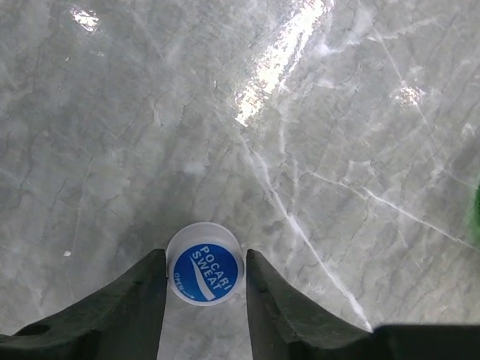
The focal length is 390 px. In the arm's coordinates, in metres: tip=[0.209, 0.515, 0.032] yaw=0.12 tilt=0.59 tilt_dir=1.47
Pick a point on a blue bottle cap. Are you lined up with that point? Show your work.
Blue bottle cap: pixel (204, 264)
Where the gripper would land: (204, 259)
Error right in the image ≈ -0.001 m
Error up in the image ≈ 0.001 m
Image right, in the arm's axes = (cos(yaw), sin(yaw)) = (cos(0.12), sin(0.12)) = (0.993, 0.120)
Image up, in the arm's axes = (-sin(yaw), cos(yaw)) = (-0.120, 0.993)
Move = error right * image right + error up * image up = -0.001 * (0.993, 0.120) + 0.001 * (-0.120, 0.993) = (-0.001, 0.001) m
Goal = tip + move = (0.209, 0.515) + (-0.001, 0.001) = (0.208, 0.516) m
Length of the move = sqrt((-0.001)^2 + 0.001^2) = 0.001 m
Lined up (within 0.02 m)? 0.001 < 0.02, so yes
